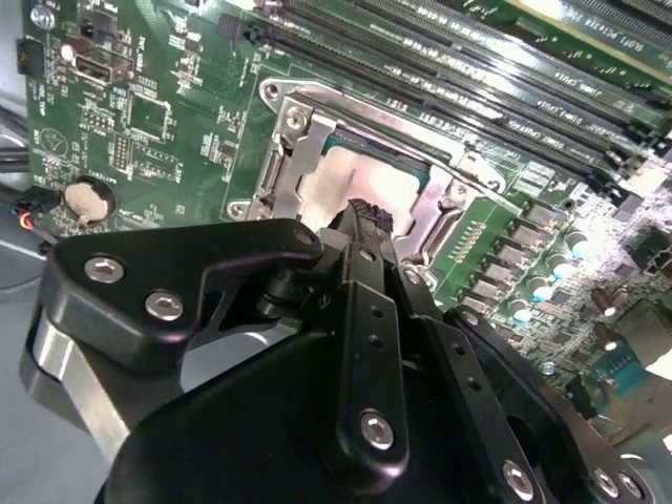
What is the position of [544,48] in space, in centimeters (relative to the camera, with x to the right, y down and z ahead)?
(7.0, -6.7, 13.7)

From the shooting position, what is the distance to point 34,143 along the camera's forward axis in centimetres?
18.2

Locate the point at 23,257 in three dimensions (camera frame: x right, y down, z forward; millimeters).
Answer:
(-154, 4, 204)

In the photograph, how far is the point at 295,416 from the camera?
6.7 cm

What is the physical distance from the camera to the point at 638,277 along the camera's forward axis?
181 mm

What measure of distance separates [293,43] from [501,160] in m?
0.088

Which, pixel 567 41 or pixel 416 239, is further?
pixel 416 239

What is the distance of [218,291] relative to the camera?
9.0 cm

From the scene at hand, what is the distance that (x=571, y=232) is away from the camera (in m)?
0.173

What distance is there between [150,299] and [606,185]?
15.3 centimetres

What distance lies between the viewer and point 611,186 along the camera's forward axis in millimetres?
147

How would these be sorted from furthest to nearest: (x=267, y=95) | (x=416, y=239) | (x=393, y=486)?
(x=416, y=239) → (x=267, y=95) → (x=393, y=486)

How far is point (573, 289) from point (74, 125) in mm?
231

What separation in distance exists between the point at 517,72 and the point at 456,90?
0.068ft

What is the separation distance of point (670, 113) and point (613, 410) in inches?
5.65

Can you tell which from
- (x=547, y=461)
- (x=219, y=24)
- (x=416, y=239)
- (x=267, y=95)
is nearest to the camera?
(x=547, y=461)

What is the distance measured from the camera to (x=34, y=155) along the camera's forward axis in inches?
7.29

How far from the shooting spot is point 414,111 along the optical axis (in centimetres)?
15.3

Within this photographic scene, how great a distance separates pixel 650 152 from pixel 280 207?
0.135m

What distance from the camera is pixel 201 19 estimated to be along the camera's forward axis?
0.146m

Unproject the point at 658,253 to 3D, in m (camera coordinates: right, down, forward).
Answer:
(0.129, 0.001, 0.163)

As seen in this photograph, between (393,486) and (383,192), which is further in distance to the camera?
(383,192)

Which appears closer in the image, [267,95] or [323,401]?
[323,401]
